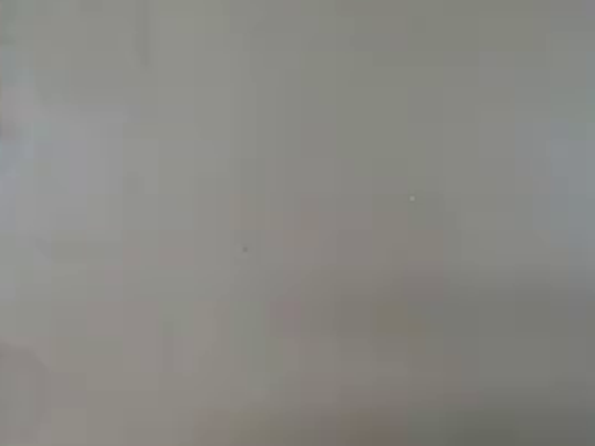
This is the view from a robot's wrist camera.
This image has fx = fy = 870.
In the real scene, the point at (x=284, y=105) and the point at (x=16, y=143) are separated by 18 centimetres, point to point.
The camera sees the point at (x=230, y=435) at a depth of 59 centimetres.
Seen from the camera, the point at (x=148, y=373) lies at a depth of 58 centimetres.
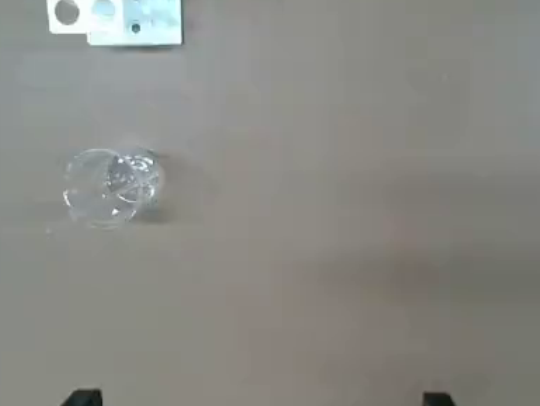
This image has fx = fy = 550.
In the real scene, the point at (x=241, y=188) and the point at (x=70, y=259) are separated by 22 centimetres, point to point.
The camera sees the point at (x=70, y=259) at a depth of 65 centimetres.
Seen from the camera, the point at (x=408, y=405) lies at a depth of 64 centimetres.
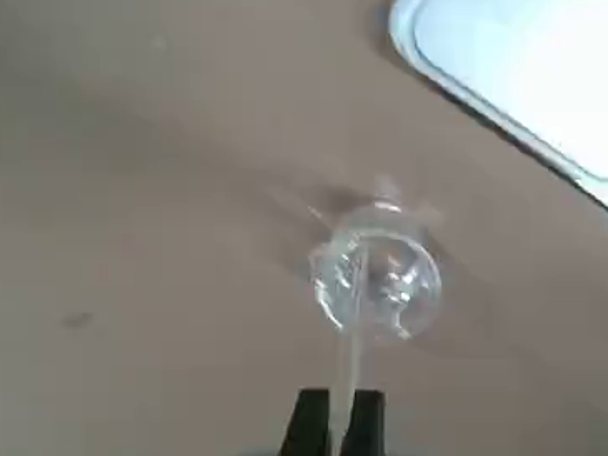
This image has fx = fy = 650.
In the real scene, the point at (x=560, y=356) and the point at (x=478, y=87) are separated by 18 centimetres, point to point.
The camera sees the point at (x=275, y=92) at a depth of 36 centimetres.
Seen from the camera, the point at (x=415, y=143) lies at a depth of 36 centimetres.
